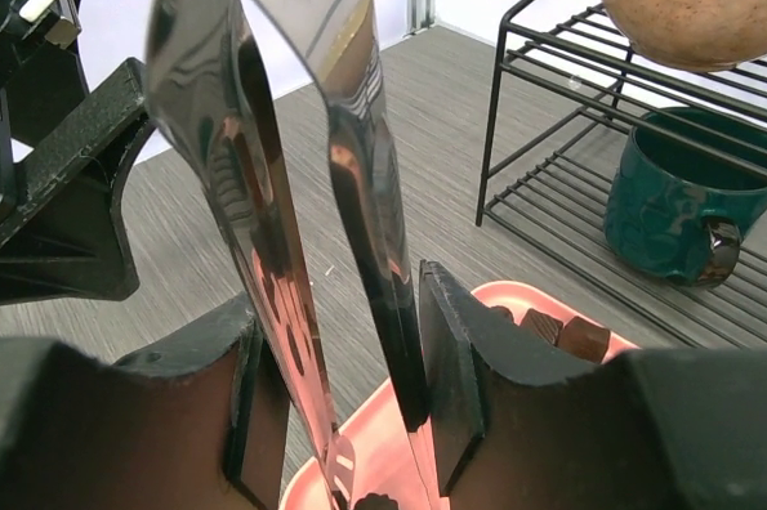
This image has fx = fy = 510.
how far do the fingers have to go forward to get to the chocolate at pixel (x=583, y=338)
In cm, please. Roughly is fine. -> 6 cm more.
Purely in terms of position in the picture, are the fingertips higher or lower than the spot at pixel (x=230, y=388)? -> The fingertips are higher in the picture.
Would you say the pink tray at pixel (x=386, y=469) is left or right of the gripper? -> My answer: right.
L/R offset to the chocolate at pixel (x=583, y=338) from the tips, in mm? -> Should be 131 mm right.
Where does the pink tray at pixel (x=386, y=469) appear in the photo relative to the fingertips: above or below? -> In the photo, the pink tray at pixel (x=386, y=469) is below the fingertips.
